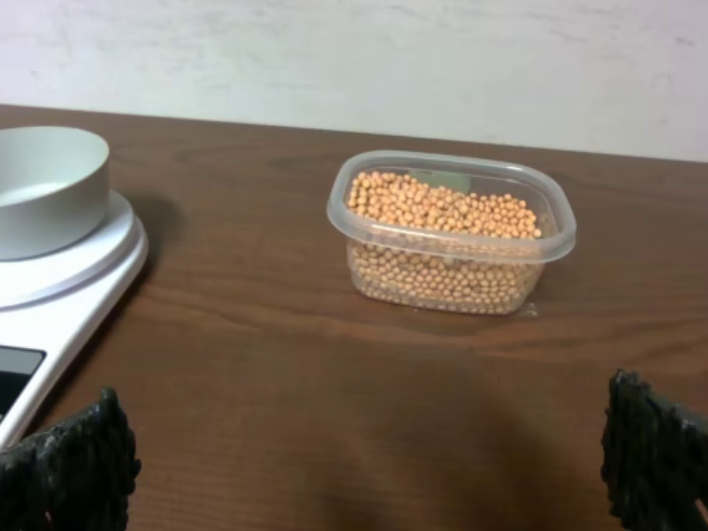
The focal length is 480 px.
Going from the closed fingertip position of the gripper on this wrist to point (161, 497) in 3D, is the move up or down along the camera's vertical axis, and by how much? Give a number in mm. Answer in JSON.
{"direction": "down", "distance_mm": 76}

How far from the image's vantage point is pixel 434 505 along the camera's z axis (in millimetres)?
230

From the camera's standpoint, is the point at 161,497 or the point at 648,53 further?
the point at 648,53

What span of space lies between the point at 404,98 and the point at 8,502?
0.568 metres

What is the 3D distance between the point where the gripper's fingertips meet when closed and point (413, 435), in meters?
0.178

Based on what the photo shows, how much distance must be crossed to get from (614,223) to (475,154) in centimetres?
17.7

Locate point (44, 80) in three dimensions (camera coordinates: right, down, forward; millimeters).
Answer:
(-388, -233, 597)

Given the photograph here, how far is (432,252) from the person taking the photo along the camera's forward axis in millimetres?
288

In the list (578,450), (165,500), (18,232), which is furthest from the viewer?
(18,232)

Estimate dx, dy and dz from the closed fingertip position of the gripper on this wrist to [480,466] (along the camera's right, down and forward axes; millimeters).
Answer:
(65, 70, 152)

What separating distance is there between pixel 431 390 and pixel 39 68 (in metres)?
0.620

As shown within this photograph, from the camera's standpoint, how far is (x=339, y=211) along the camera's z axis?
0.990ft

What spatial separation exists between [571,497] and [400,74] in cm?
47.0

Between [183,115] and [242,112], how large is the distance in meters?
0.078

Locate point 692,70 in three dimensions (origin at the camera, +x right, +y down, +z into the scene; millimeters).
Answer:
(377, -217, 523)

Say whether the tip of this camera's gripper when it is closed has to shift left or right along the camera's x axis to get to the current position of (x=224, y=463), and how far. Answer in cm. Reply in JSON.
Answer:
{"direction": "left", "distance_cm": 6.6}

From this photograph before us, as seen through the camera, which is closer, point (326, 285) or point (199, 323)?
point (199, 323)

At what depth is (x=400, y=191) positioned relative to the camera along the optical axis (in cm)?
35.6

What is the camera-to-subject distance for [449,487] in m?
0.238

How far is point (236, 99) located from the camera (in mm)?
591

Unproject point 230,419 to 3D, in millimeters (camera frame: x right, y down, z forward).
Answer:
(-68, 85, 263)

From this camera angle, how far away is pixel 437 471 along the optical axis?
0.803 feet

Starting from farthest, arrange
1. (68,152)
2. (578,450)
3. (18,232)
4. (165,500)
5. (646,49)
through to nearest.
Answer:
(646,49) > (68,152) > (18,232) > (578,450) > (165,500)

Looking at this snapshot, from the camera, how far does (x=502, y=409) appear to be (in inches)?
10.88

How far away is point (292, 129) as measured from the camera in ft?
1.950

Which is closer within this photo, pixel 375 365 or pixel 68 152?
pixel 375 365

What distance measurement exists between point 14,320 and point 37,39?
1.484ft
